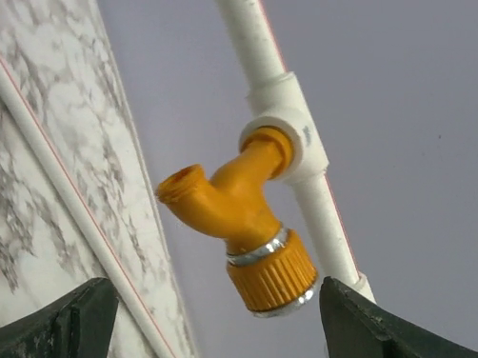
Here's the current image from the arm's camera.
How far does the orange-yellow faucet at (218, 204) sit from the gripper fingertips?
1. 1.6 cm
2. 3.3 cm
2. 3.3 cm

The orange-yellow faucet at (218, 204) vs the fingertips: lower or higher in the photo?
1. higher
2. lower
1. higher

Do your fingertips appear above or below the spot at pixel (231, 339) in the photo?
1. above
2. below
1. above

